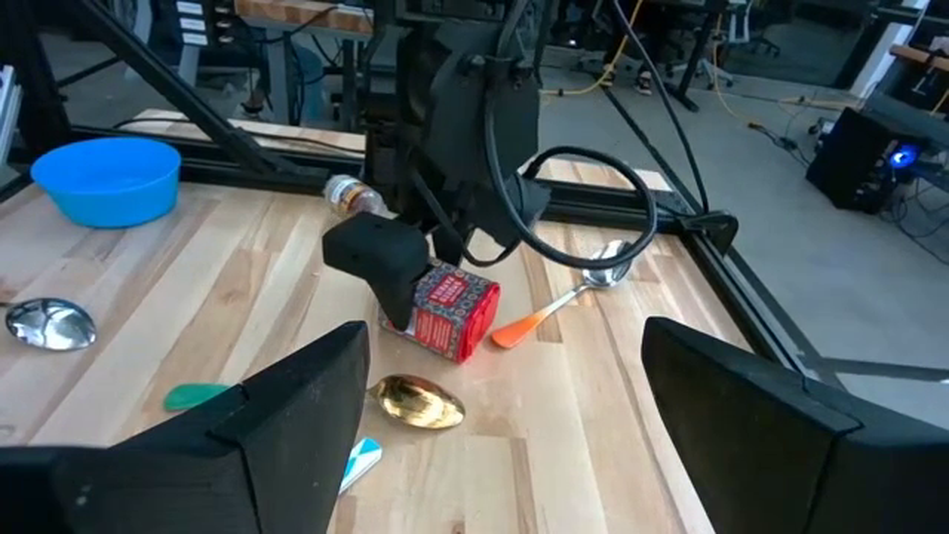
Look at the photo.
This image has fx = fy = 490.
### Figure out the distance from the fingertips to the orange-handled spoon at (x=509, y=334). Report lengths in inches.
approx 12.3 inches

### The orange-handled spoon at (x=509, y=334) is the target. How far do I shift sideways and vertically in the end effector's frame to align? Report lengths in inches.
0.8 inches to the right, 5.8 inches down

